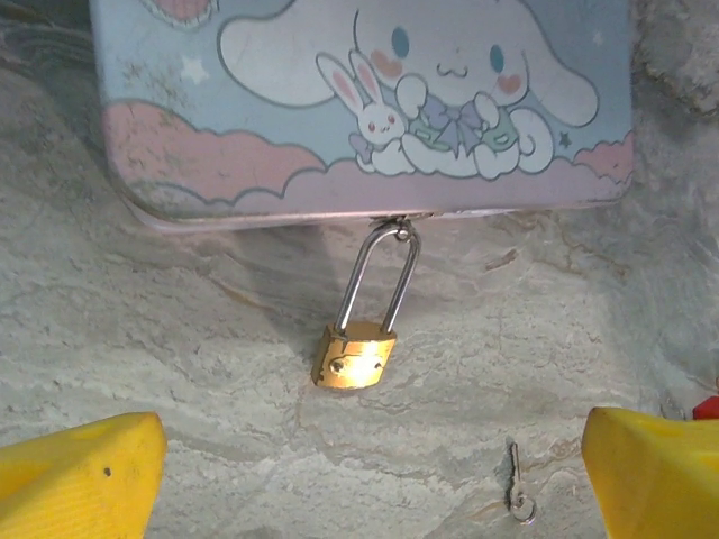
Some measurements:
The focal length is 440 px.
Q1. Which direction along each gripper axis, and how far, to get the fingertips on the key (centimeters)? Number only. Count left and down and forward as positive.
A1. (-8.1, +14.3, +9.4)

Q2. Which horizontal and vertical shift centers the end effector on the pale blue cartoon tin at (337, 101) (centimeters)? Number only. Count left and down as positive.
A2. (+0.9, -6.2)

Q3. What's the remaining forward stroke to the padlock (centimeters)? Number only.
A3. 7.3

Q4. How far forward, along the gripper's axis, is the pale blue cartoon tin from the tips of the jaws (centimeters)? Number only.
A4. 4.9

Q5. If the jaws kept going straight ahead, would they pass within 2cm of the padlock?
A5. No

